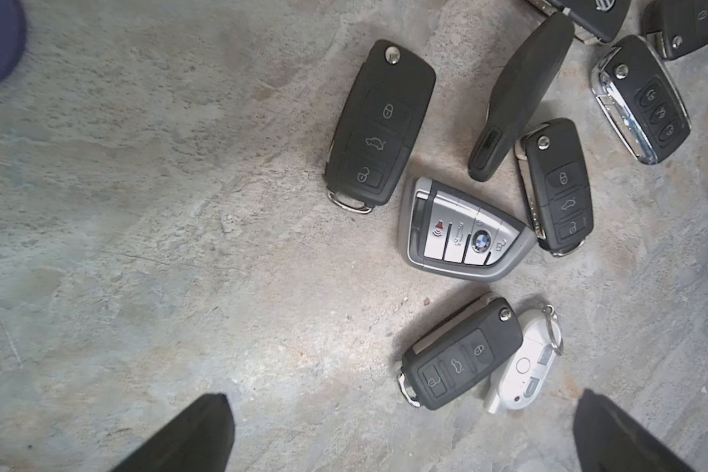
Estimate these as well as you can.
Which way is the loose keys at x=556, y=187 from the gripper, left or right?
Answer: right
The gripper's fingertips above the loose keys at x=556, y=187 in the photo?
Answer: no
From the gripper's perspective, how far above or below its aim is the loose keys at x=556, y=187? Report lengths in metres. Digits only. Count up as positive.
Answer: 0.006
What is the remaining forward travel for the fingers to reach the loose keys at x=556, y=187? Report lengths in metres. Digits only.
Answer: 0.107
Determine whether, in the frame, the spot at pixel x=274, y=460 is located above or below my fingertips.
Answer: below
